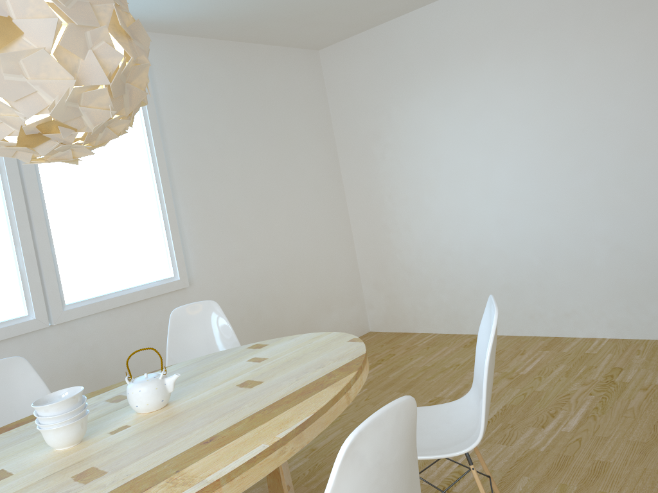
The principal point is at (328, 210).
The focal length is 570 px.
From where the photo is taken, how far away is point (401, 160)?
16.1 feet

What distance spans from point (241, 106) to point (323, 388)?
10.2 ft

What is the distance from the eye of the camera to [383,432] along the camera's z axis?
1140mm

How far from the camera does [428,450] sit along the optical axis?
6.15ft

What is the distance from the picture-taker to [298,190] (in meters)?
4.92

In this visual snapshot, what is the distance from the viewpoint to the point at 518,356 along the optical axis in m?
3.97

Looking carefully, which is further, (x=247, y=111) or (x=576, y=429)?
(x=247, y=111)

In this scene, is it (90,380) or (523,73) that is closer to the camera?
(90,380)

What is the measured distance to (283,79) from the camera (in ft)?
16.2

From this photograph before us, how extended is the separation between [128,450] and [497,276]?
3.43 m

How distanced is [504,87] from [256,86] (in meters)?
1.96

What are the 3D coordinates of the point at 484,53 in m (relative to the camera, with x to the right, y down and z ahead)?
(1.17, -1.19, 4.30)

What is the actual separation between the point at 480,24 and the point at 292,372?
323 centimetres

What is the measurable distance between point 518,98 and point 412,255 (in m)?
1.60

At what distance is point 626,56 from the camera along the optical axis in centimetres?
368

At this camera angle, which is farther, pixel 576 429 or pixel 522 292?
pixel 522 292

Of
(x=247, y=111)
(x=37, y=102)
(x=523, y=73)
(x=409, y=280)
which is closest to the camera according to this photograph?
(x=37, y=102)

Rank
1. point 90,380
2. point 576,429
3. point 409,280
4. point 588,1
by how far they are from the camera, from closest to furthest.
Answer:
point 576,429, point 90,380, point 588,1, point 409,280

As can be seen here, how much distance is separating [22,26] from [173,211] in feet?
8.38

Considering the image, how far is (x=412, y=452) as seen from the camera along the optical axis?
50.1 inches

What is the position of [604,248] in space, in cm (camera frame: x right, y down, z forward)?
(190, 26, 393)

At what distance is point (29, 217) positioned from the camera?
3.26 m

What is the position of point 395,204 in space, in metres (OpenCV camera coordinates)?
(0.59, -0.05, 5.02)
